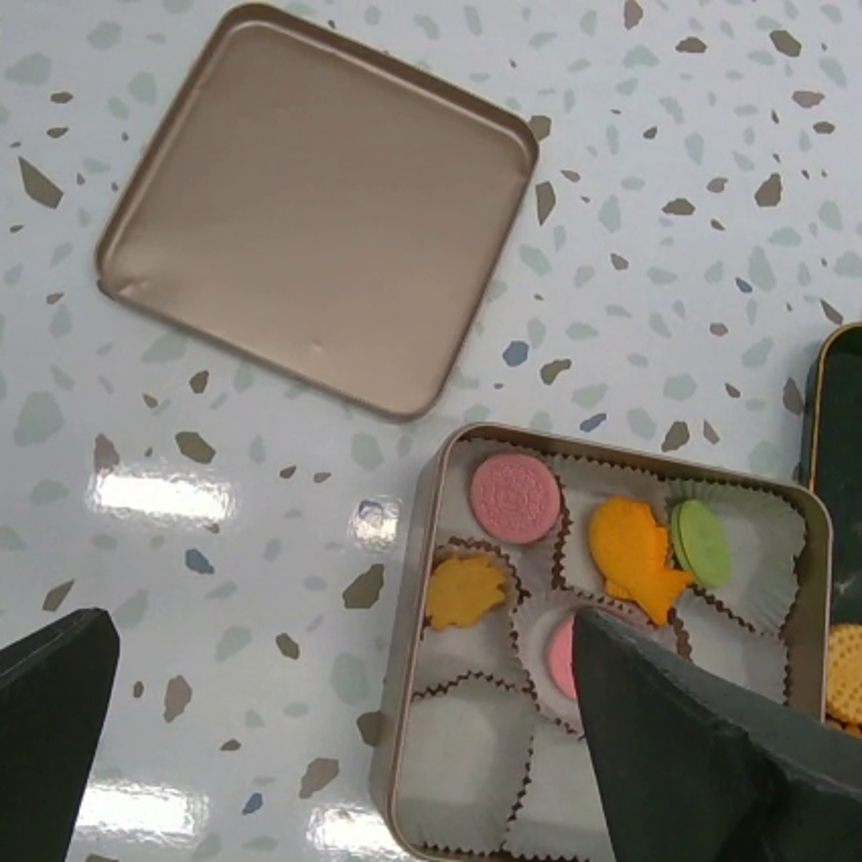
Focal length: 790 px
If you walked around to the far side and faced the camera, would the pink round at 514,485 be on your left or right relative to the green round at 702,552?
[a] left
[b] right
[b]
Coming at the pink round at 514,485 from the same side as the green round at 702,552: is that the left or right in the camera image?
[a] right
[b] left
[a]
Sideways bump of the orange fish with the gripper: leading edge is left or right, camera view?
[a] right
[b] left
[a]
